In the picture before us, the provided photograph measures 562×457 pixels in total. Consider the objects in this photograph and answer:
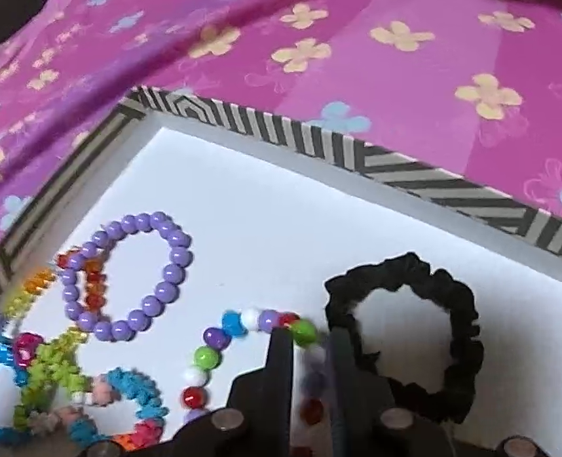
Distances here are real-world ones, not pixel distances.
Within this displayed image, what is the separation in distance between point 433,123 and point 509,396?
146mm

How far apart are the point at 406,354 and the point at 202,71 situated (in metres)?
0.242

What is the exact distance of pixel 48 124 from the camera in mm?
273

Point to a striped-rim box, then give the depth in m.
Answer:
(452,183), 0.139 m

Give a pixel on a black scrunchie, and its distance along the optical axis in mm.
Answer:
(407, 340), 144 mm

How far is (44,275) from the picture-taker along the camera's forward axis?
20.1cm

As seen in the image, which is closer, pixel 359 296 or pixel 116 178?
pixel 359 296

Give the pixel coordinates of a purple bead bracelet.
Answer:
(151, 275)

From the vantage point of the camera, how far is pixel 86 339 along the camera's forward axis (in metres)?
0.177

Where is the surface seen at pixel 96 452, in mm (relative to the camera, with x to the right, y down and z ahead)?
(-37, 44, 65)

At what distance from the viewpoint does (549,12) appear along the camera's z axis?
0.248 meters

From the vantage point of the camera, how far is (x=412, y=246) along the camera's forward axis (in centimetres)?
16.5

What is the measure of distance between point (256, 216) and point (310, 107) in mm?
83

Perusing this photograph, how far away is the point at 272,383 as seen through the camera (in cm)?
9.1

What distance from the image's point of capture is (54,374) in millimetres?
160

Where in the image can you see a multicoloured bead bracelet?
[207,357]

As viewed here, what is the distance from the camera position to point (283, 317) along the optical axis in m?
0.156

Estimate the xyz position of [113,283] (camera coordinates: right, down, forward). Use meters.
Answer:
(-0.086, 0.028, 0.191)

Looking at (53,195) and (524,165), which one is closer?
(524,165)

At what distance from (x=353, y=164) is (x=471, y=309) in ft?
0.251

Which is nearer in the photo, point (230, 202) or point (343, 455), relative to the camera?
point (343, 455)
